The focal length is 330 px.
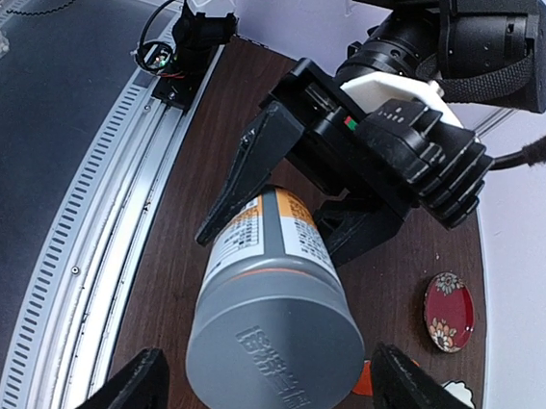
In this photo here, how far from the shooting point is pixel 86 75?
45.8cm

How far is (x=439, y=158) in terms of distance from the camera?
0.255ft

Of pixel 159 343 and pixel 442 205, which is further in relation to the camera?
pixel 159 343

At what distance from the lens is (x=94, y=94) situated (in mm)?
452

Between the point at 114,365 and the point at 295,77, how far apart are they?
0.371 m

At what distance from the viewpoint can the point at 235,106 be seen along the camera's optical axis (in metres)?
0.553

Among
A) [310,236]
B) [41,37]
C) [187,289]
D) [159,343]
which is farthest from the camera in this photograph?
[41,37]

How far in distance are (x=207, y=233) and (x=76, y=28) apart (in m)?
0.591

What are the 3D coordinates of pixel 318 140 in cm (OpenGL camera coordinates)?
(2.1, 3.0, -15.1)

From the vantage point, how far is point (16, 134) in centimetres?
37.5

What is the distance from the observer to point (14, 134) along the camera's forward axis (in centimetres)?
37.4

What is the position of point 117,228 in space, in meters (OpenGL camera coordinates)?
(-0.204, -0.033, -0.395)

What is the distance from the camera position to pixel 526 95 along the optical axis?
4.84 inches

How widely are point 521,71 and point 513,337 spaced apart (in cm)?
67.5

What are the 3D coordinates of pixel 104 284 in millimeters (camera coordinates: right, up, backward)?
(-209, -101, -362)

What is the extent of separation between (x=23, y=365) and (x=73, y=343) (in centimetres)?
7.6

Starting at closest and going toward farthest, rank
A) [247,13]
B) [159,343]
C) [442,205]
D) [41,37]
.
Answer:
[442,205] → [159,343] → [41,37] → [247,13]

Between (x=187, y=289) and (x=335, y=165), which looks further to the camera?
(x=187, y=289)

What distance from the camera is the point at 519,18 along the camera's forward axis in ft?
0.372

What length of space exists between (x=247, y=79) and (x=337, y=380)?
590 mm

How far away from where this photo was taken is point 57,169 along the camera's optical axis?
386 mm

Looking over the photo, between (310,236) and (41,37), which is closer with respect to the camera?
(310,236)

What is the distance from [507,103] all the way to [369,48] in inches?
3.50
